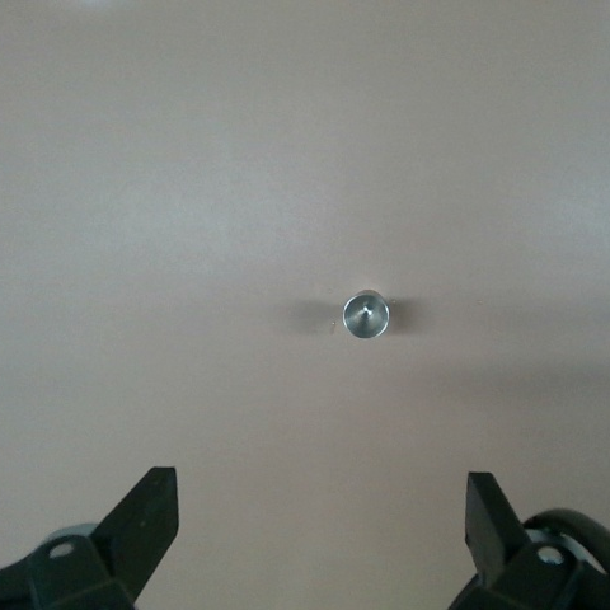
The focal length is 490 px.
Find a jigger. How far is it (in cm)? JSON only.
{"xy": [365, 315], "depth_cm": 55.2}
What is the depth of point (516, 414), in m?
0.64
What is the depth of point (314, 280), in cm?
63.5
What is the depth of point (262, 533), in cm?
67.4
